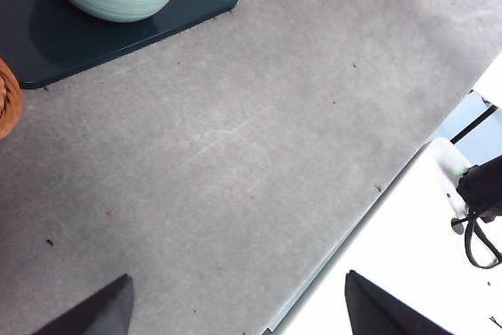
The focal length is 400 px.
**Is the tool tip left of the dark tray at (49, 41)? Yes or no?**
no

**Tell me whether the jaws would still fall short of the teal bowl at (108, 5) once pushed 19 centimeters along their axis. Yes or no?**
yes

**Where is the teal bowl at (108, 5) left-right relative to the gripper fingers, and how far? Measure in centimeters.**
10.6 to the left

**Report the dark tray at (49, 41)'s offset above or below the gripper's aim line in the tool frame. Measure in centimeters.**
6.6 up

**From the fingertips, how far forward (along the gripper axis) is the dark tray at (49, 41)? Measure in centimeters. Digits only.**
24.3

